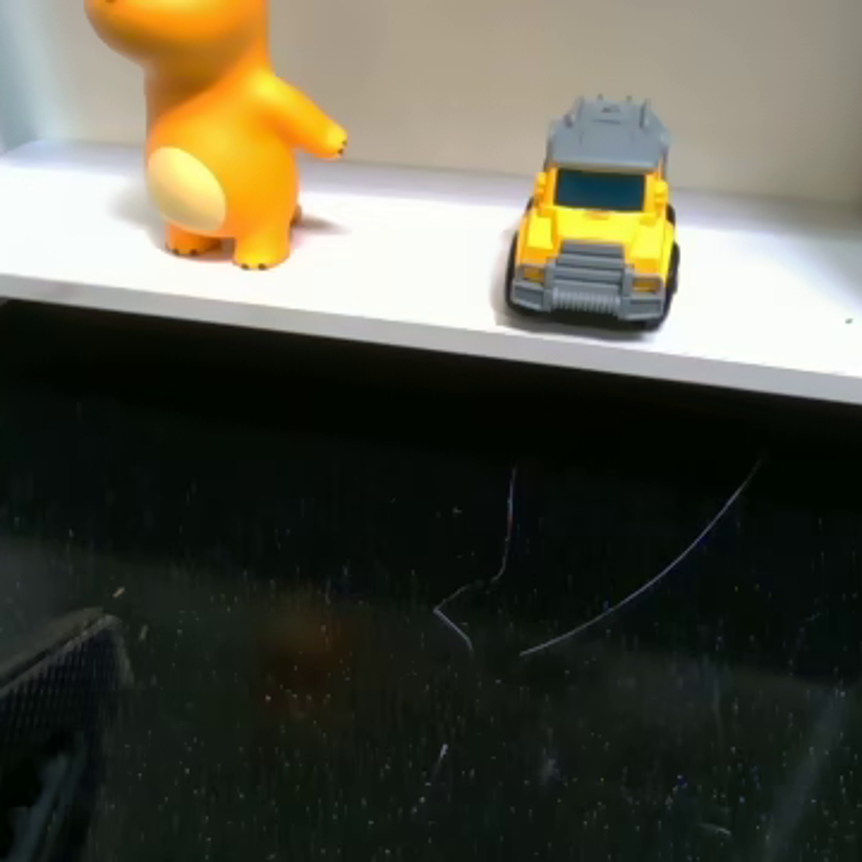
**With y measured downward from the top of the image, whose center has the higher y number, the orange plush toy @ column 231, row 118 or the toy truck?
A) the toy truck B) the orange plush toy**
A

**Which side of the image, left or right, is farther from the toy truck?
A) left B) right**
A

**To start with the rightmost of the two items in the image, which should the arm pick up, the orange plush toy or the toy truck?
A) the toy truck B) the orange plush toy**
A

